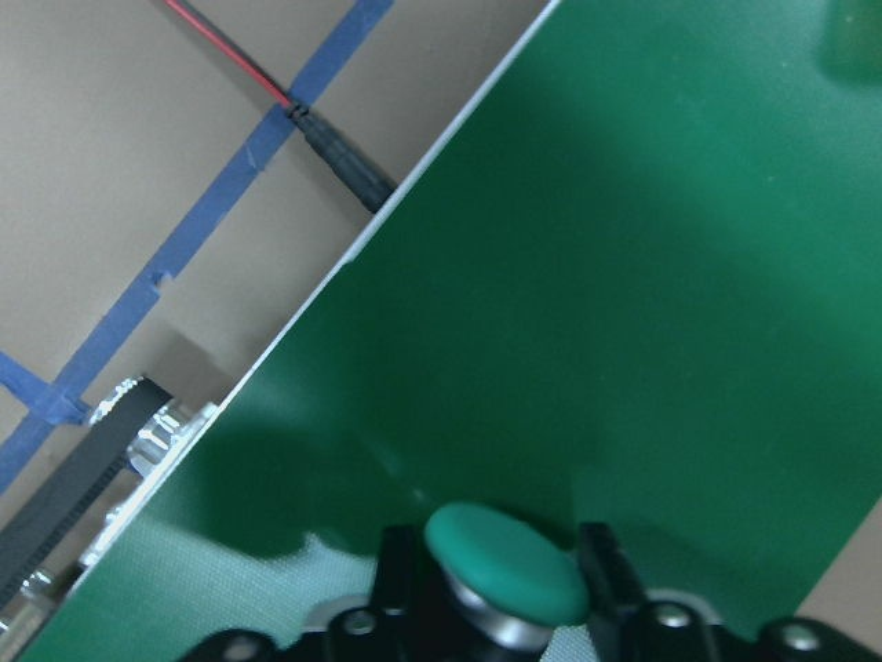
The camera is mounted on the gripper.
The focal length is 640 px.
**Tell me the distance from the viewpoint to the green-capped button.**
13.8 cm

**To center the green-capped button on the gripper's axis, what sideways and vertical motion is required?**
0.4 cm to the left, then 1.4 cm up

